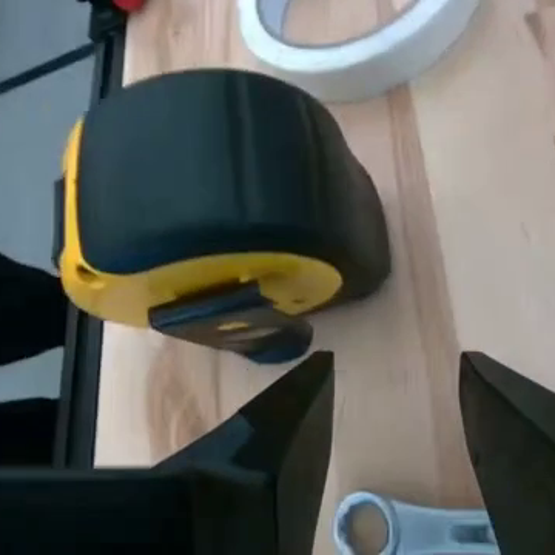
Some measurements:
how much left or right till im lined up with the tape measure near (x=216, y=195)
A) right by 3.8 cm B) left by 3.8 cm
B
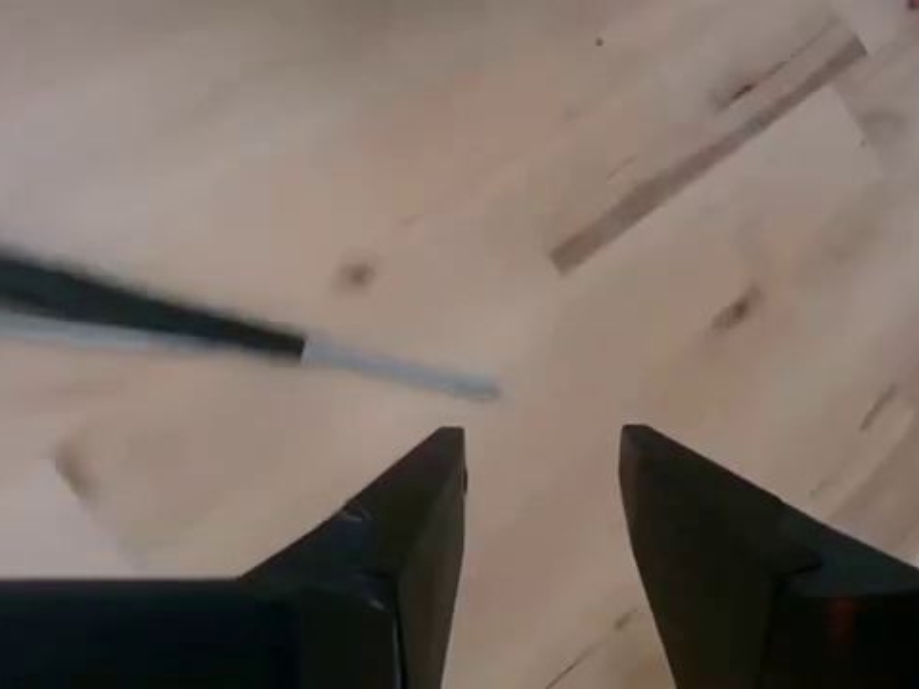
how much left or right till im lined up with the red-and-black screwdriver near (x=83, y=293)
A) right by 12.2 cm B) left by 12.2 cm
B
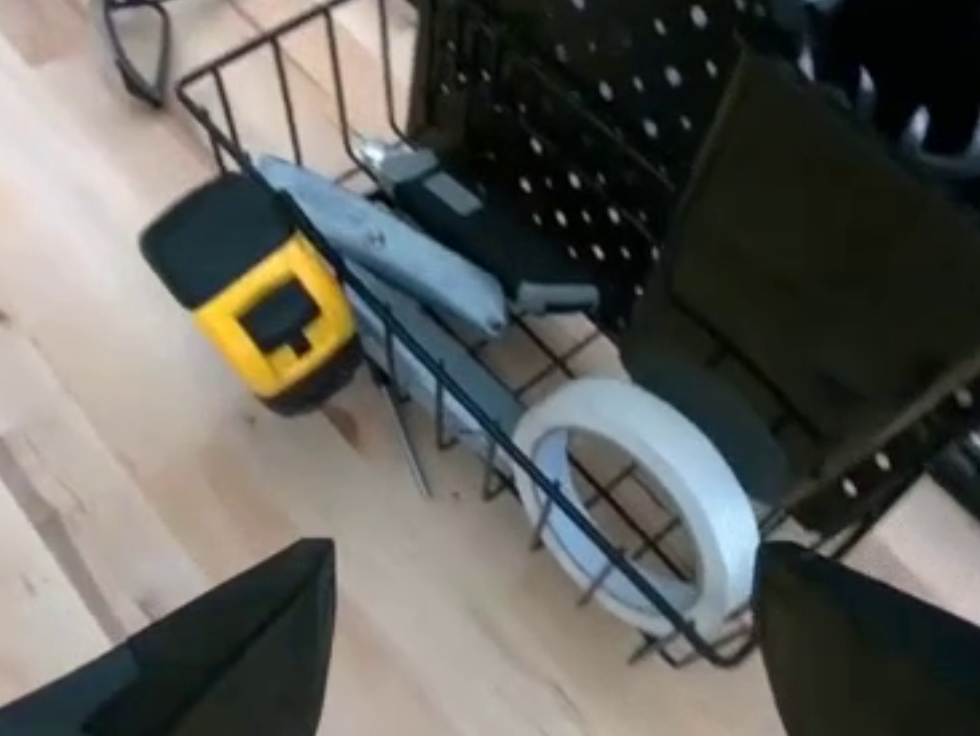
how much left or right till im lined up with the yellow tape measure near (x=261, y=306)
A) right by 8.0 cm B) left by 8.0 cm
B
